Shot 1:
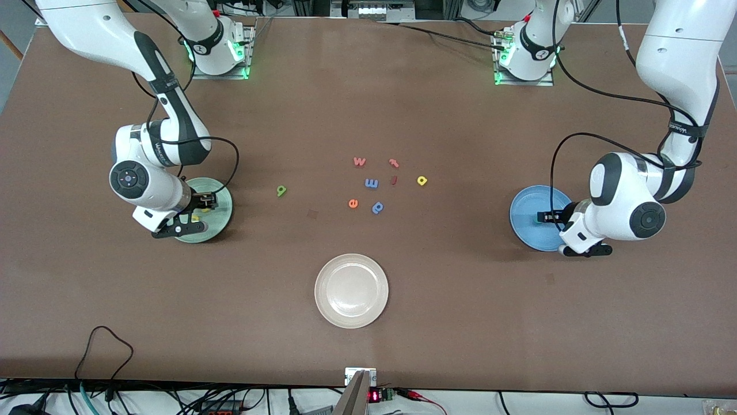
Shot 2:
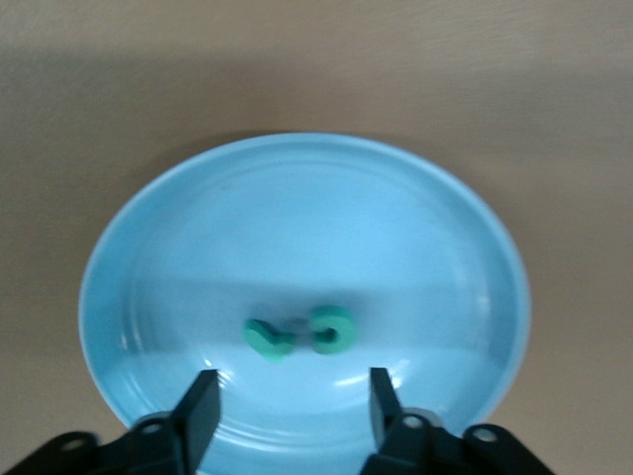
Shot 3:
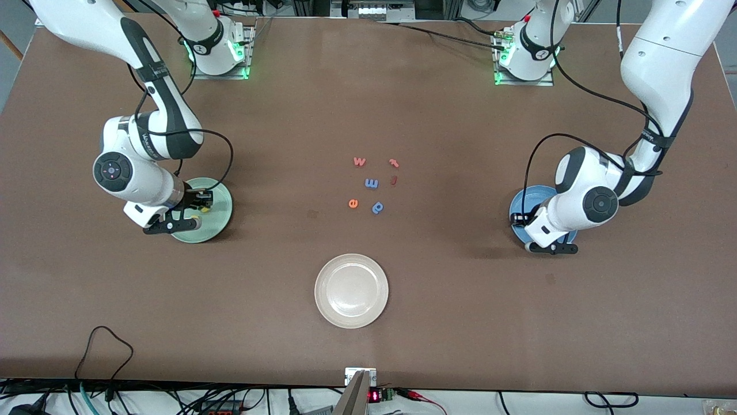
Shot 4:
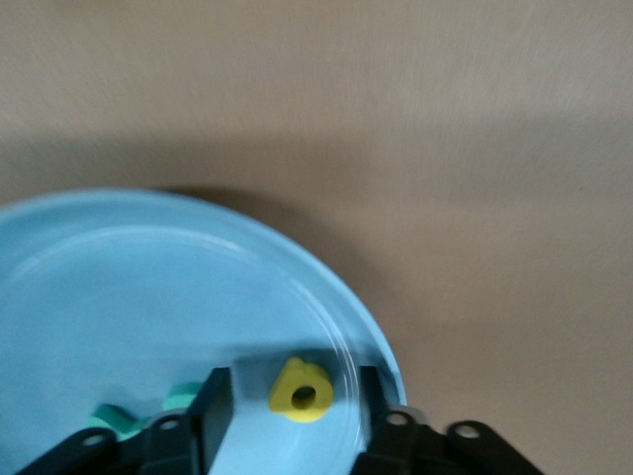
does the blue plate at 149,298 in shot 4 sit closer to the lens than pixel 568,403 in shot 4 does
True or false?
True
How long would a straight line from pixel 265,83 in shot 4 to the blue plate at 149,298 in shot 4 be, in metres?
0.093 m
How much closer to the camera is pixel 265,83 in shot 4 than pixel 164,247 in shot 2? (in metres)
0.036 m
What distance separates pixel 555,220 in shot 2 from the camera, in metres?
0.179 m
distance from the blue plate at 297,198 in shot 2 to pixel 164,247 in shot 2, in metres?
0.063 m
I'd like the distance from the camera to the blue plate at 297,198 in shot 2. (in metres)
0.165 m
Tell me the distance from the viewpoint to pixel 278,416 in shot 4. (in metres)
0.170 m
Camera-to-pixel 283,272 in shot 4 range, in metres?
0.150 m
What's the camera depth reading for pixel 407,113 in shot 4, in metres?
0.138 m
